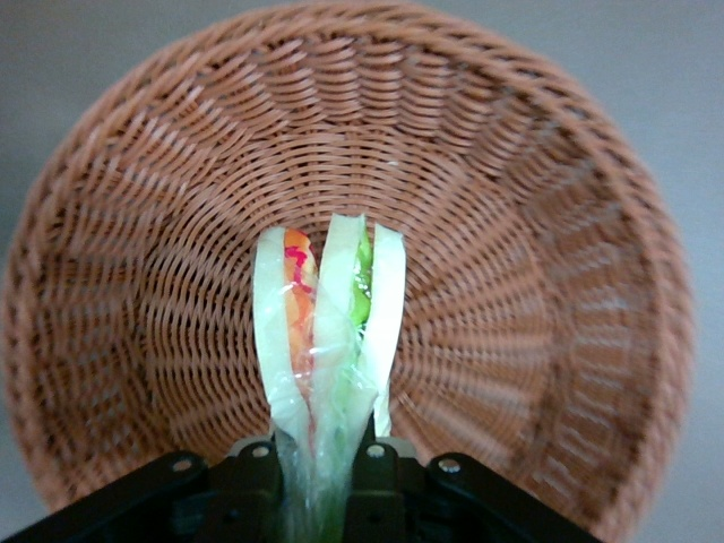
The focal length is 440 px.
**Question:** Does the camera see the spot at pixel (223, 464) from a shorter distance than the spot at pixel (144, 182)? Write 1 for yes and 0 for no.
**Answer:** 1

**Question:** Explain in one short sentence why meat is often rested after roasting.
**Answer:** Resting lets the juices settle back into the meat so fewer run out when it is cut.

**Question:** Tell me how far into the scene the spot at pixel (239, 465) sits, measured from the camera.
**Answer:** Roughly 11 centimetres.

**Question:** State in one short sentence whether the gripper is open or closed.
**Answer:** The gripper is closed on the plastic wrapping of the sandwich.

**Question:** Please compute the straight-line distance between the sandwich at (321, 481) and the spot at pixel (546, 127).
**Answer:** Roughly 16 centimetres.

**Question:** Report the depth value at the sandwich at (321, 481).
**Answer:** Roughly 12 centimetres.

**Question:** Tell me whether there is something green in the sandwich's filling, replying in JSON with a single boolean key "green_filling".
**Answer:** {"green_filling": true}

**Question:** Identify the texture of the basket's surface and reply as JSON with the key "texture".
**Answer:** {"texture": "woven"}

